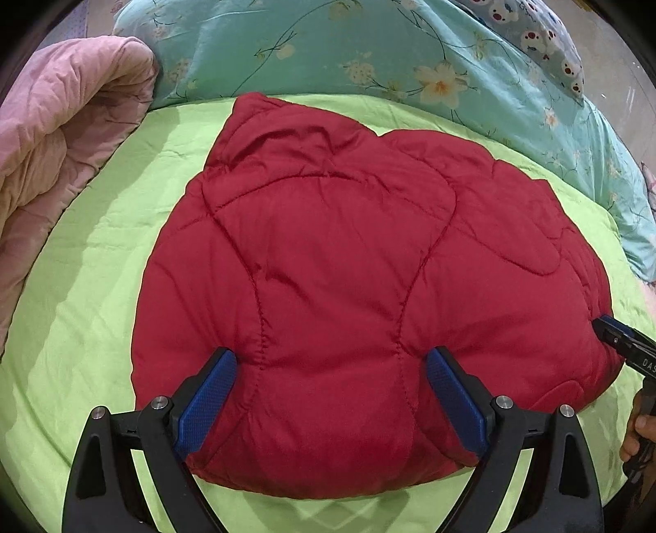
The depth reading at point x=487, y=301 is 12.6 cm.
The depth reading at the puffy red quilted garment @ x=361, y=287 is 12.8 cm.
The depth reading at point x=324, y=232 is 13.9 cm.
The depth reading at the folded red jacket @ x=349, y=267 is 13.2 cm.
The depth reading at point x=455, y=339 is 12.3 cm.
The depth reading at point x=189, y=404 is 7.0 cm.
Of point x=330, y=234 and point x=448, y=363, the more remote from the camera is point x=330, y=234.
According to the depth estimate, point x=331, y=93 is 32.6 cm from the camera.
